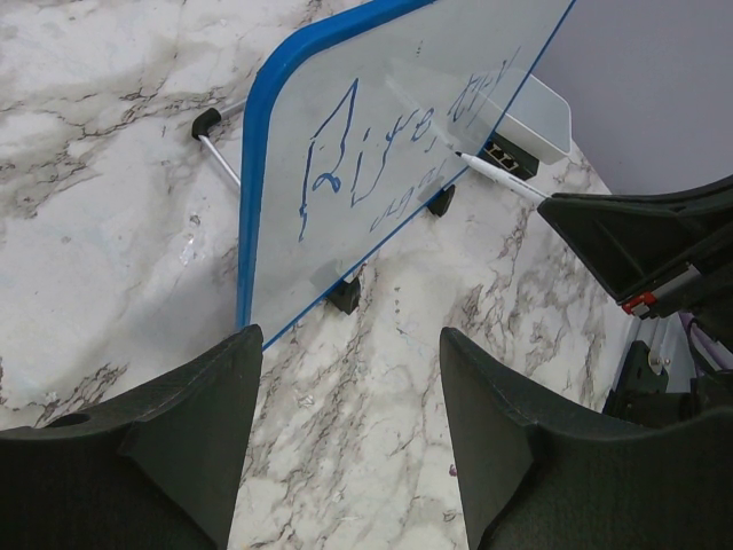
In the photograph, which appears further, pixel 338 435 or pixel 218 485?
pixel 338 435

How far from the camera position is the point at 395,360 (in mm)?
358

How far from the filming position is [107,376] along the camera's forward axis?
0.827 ft

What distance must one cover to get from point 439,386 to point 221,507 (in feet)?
0.937

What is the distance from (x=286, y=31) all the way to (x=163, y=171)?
175mm

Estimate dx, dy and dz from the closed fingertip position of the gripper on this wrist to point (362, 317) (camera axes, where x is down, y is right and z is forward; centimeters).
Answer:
(1.0, 0.1, 20.3)

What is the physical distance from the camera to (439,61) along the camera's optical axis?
0.608 ft

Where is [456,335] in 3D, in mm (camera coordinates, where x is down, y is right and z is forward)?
(16, 26, 136)

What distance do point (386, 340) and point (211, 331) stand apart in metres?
0.136

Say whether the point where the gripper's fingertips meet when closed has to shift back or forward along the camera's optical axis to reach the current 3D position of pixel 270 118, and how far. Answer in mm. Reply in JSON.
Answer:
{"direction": "back", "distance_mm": 26}

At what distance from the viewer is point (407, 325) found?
1.223 ft

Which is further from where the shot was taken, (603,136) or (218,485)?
(603,136)

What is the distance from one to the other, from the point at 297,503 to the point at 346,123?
244 millimetres

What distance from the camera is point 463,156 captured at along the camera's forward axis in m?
0.342

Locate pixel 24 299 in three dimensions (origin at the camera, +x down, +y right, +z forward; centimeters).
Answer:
(1.0, -18.7, 24.0)

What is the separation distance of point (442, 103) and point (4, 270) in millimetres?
248

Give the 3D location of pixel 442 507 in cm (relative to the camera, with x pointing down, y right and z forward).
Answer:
(17.7, 5.7, 35.0)

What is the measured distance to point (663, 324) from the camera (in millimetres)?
590

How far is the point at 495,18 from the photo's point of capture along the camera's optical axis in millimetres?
203

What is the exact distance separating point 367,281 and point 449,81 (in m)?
0.182

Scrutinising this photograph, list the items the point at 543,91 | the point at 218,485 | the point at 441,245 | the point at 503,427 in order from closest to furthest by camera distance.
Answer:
1. the point at 503,427
2. the point at 218,485
3. the point at 441,245
4. the point at 543,91

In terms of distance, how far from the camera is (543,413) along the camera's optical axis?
79 mm

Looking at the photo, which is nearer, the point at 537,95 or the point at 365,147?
the point at 365,147

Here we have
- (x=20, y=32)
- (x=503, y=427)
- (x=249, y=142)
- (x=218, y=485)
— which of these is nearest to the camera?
(x=503, y=427)

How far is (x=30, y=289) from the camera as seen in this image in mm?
242

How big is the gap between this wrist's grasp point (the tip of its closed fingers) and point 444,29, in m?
0.121

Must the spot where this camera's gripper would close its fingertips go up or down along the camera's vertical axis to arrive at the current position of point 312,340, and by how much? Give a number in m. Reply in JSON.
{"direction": "down", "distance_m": 0.025}
